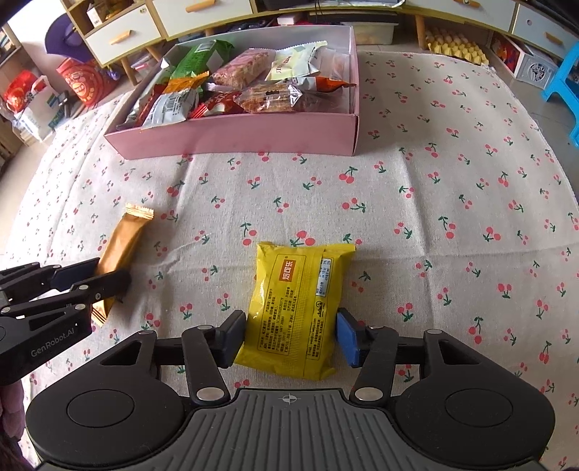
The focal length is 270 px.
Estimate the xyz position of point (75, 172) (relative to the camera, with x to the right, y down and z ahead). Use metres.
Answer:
(-0.303, -0.108, 0.279)

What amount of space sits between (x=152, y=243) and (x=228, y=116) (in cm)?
12.1

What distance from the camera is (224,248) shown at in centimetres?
19.7

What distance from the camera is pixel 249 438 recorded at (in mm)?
43

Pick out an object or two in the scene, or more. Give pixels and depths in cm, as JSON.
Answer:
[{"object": "gold bar", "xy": [122, 242], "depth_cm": 19.2}, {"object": "cloth-covered table", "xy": [434, 218], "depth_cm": 18.2}, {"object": "pink box", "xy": [235, 139], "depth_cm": 21.5}, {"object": "yellow snack packet", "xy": [294, 308], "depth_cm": 13.5}]

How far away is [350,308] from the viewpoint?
168 mm

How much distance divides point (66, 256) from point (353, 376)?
0.992 ft

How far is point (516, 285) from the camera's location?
0.151 m

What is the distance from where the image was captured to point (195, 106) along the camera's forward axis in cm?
20.2

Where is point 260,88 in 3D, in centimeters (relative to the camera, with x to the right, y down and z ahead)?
(-2.2, -11.9, 17.4)

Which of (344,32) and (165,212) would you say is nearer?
(165,212)

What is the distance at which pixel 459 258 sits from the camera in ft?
0.550

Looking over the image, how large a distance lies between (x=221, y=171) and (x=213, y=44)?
194mm

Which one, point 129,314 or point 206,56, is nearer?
point 129,314

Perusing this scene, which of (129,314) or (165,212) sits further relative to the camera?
(165,212)

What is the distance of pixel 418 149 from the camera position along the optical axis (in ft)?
0.684

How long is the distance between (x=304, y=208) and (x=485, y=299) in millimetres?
152

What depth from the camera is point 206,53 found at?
24.9 cm
